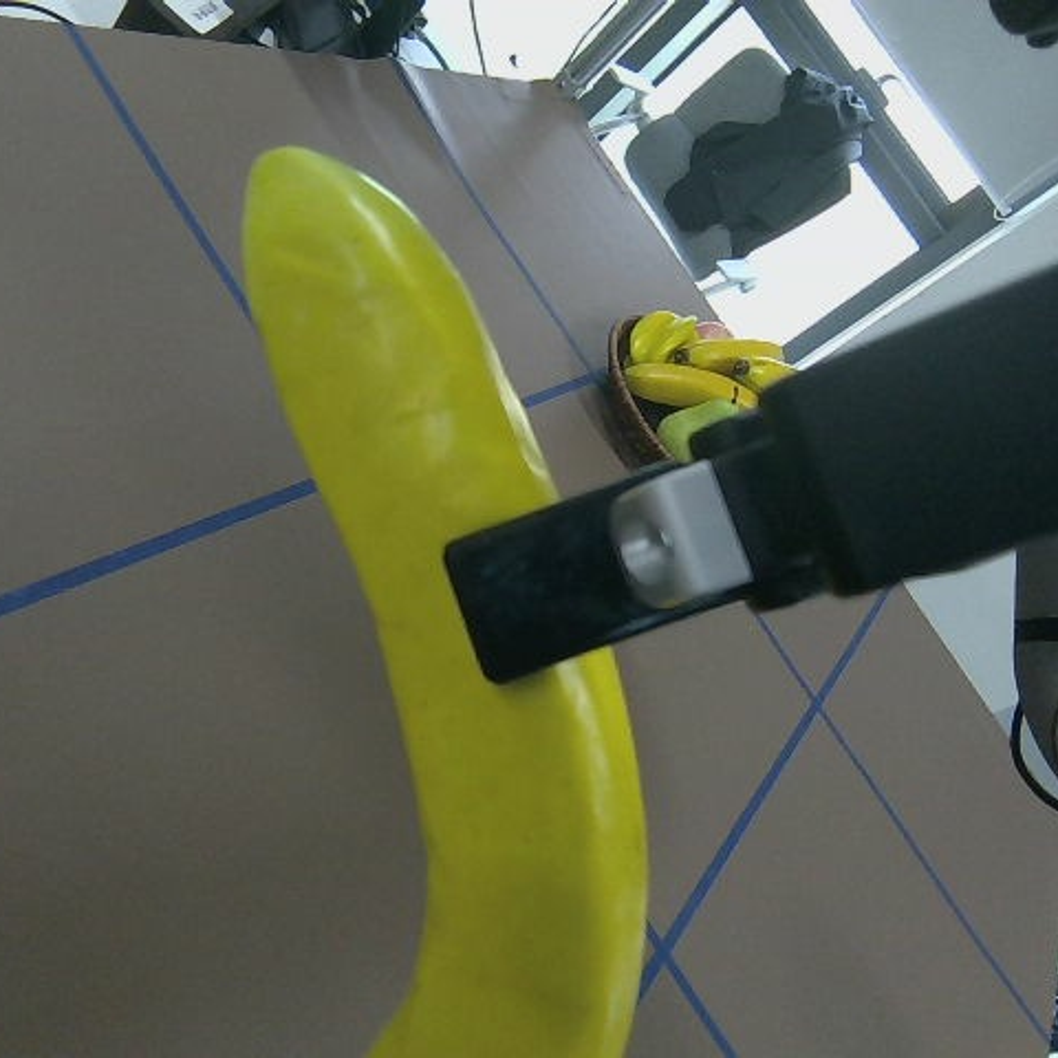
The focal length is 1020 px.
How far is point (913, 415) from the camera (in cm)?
13.5
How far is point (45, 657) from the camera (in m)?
0.511
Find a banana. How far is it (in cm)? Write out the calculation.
Location: (666, 384)
Opposite edges: (629, 385), (739, 385)
Size in the image = 739 - 629 = 110 px
Real size ~ 11.1 cm
Depth = focal length * real size / size in the image = 1020 * 11.1 / 110 = 102.9 cm
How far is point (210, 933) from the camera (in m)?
0.500
